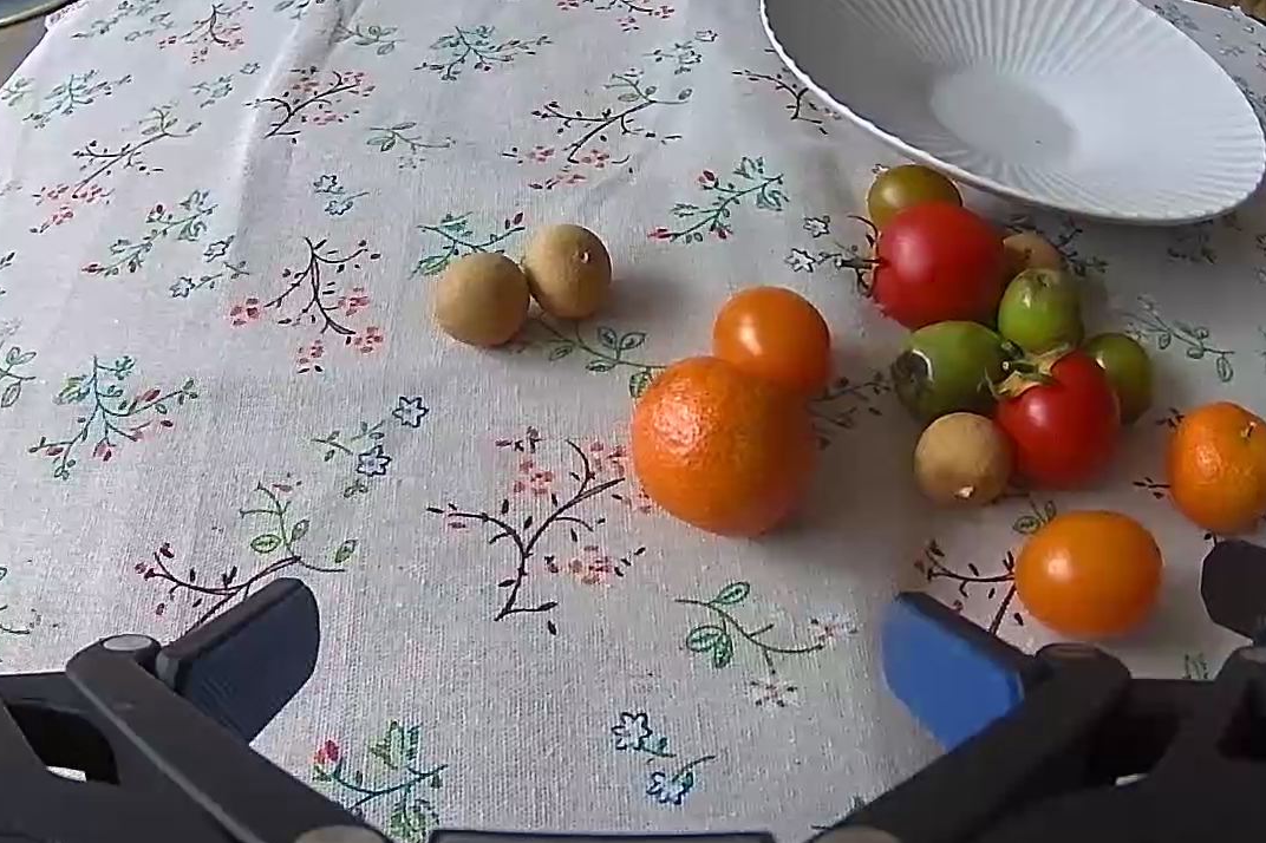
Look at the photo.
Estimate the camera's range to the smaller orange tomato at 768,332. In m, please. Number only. 0.219
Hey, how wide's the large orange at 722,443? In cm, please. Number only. 4.3
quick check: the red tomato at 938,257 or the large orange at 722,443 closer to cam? large orange
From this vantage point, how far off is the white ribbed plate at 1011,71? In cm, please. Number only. 33.9
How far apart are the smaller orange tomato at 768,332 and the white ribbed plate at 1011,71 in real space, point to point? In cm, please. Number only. 22.3
